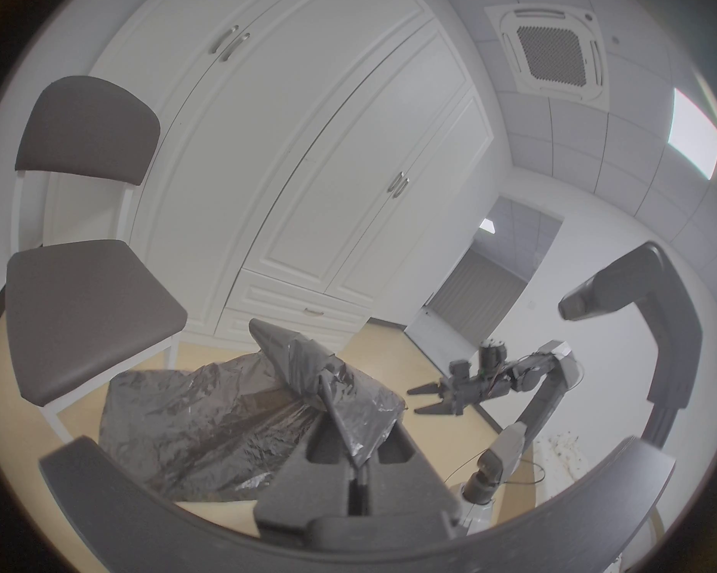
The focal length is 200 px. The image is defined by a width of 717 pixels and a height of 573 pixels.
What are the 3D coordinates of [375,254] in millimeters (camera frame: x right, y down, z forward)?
(83, -157, 980)

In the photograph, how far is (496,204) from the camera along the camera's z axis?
333.9cm

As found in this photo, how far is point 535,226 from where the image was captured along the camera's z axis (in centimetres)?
291.5

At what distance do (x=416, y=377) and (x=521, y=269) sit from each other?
17.527ft

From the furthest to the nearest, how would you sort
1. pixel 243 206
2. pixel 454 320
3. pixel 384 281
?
pixel 454 320, pixel 384 281, pixel 243 206

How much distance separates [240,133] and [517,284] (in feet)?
23.607

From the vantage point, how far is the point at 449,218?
2.017 metres

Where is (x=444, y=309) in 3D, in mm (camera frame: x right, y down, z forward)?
(2547, 673, 5629)

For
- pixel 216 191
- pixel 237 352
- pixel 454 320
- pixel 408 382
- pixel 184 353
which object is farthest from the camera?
pixel 454 320

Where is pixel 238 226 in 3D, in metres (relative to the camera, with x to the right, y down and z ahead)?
(-0.395, -0.198, 0.581)

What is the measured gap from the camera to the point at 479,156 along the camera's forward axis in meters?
0.946

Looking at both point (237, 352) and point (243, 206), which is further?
point (237, 352)

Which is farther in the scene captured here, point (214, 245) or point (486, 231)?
point (486, 231)

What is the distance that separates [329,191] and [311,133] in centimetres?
21.0

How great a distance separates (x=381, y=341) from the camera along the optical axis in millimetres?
2072

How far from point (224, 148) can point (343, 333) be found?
1067 millimetres

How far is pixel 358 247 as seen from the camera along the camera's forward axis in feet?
2.951

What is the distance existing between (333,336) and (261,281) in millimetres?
586

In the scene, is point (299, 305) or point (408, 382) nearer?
point (299, 305)

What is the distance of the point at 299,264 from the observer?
79.2 centimetres

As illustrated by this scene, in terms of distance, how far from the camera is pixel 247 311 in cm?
76.5

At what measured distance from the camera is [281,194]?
60.0 centimetres

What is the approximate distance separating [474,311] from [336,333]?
6090mm
